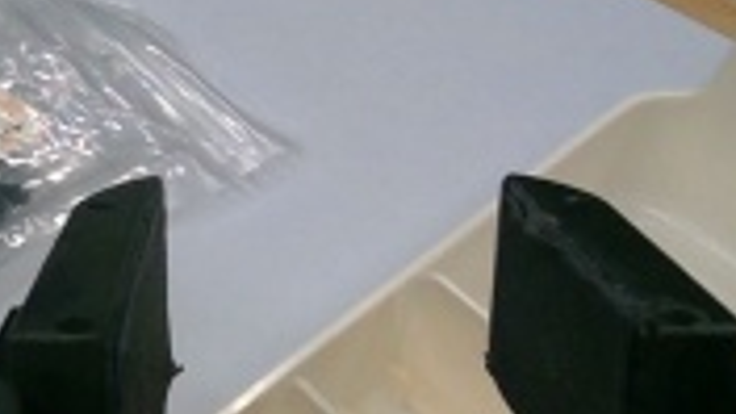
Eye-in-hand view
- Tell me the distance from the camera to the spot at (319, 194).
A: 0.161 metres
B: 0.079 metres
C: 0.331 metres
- C: 0.331 metres
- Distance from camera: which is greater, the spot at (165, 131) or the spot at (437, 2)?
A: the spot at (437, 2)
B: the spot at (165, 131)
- A: the spot at (437, 2)
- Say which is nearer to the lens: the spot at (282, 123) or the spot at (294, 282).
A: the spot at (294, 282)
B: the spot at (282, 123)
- A: the spot at (294, 282)
